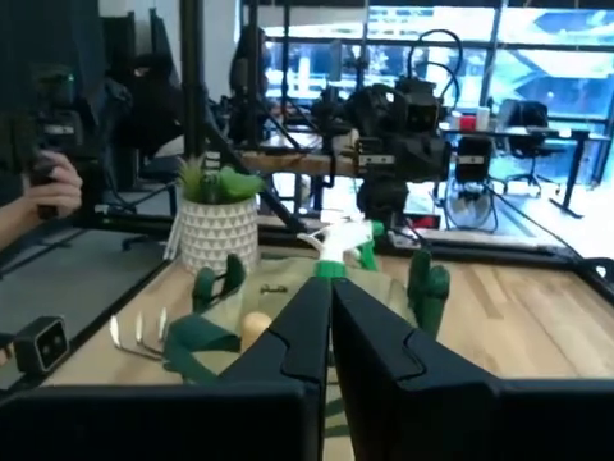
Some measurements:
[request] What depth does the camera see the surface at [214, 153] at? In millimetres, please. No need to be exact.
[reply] about 778 millimeters
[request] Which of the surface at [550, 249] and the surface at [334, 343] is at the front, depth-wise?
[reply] the surface at [334, 343]
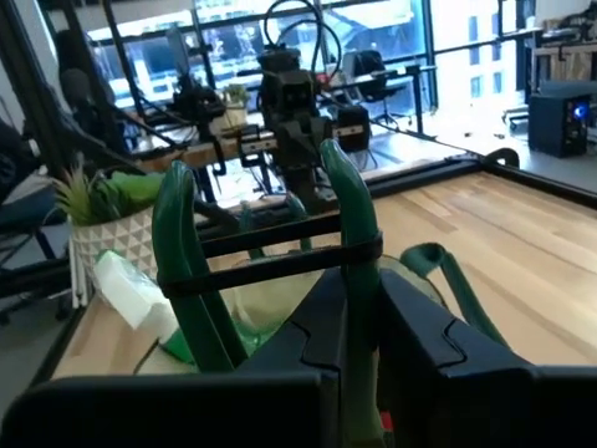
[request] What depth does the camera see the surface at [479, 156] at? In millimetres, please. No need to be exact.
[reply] about 786 millimeters
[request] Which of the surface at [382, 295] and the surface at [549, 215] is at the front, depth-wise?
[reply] the surface at [382, 295]
